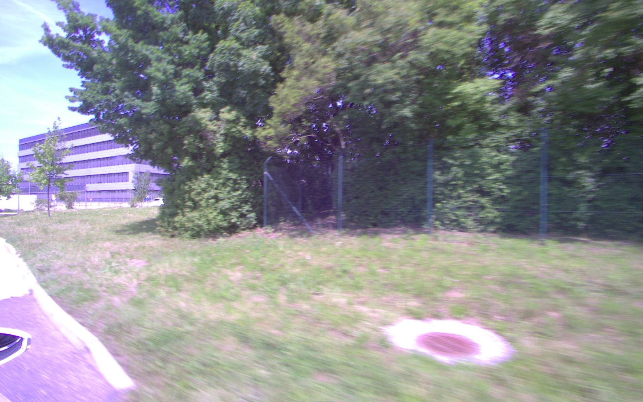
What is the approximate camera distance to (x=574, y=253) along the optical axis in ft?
21.1

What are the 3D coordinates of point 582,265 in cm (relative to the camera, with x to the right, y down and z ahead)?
(443, 96, 560)

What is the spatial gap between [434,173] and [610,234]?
4.36 meters

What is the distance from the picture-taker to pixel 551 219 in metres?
8.49

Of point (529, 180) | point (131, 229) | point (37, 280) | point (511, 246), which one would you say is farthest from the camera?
point (131, 229)

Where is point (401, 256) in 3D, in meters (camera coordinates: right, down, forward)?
(1.75, 1.05, 7.24)

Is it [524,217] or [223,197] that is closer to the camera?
[524,217]

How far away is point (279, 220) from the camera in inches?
528

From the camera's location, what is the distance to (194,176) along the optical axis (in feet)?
35.7

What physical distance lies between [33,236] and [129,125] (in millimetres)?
6330

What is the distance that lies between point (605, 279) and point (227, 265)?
6.79 metres

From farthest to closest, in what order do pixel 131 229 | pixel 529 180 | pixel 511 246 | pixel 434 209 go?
pixel 131 229, pixel 434 209, pixel 529 180, pixel 511 246

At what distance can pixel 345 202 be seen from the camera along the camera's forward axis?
11.1 meters

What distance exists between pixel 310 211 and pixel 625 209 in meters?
9.70

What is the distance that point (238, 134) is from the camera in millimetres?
10752

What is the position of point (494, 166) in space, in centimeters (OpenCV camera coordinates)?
(468, -106, 891)

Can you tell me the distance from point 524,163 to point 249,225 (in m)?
8.72

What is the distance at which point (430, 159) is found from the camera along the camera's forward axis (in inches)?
390

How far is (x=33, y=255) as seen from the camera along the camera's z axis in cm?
847

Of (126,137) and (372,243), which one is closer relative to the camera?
(372,243)

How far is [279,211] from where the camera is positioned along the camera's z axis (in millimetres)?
13592

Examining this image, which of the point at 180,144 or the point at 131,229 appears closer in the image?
the point at 180,144

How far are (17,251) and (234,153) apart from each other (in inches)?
270
